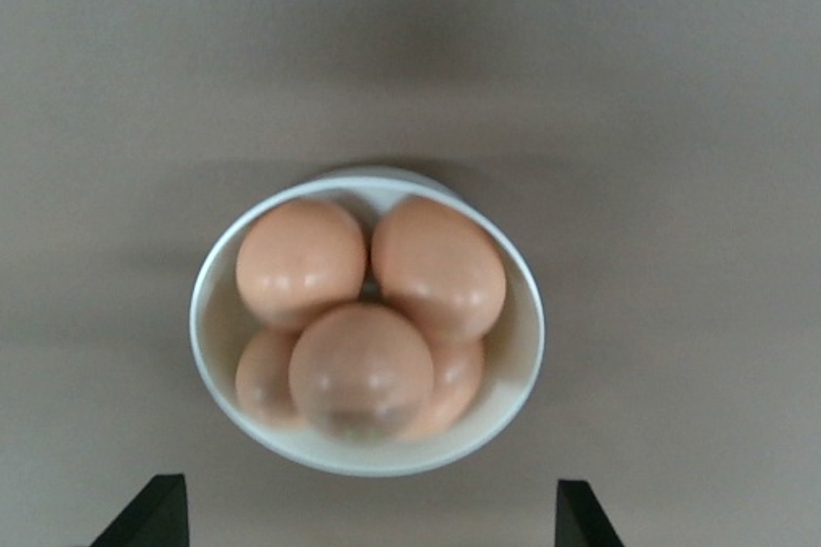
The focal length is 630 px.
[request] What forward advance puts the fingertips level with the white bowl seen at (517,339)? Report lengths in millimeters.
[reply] That'd be 64 mm.
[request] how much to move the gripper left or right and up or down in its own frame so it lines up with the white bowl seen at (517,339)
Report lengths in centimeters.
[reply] Move the gripper 4.7 cm to the right and 2.6 cm up.
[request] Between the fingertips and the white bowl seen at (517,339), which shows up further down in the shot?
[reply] In the shot, the fingertips appear further down.
